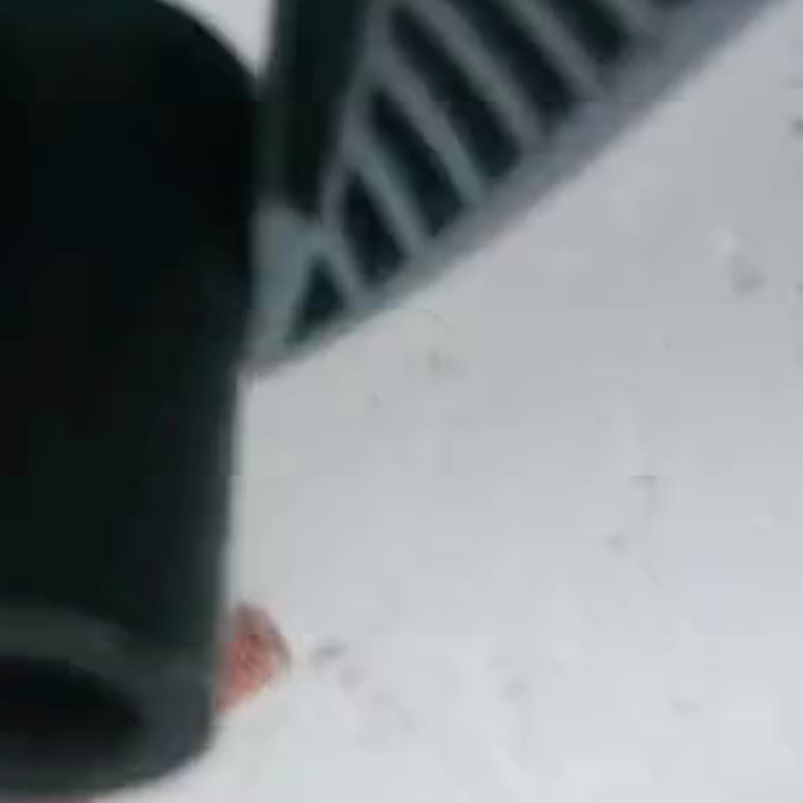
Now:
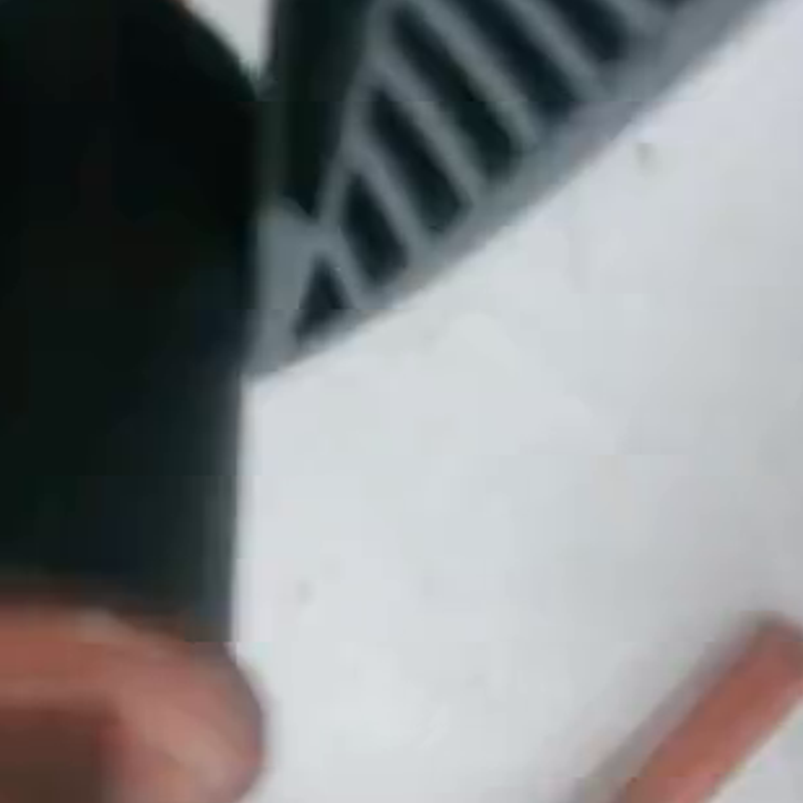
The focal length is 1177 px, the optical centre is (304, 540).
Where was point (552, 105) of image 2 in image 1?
on the gripper
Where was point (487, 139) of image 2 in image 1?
on the gripper
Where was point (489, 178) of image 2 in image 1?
on the gripper
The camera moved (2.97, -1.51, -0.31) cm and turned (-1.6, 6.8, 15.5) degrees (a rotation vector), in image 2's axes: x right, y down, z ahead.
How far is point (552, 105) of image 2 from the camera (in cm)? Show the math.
In image 1: it moves with the camera, so can't triangulate
Depth by eye ≈ 9.6 cm
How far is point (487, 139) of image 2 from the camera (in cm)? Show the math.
In image 1: it moves with the camera, so can't triangulate
Depth by eye ≈ 10.0 cm
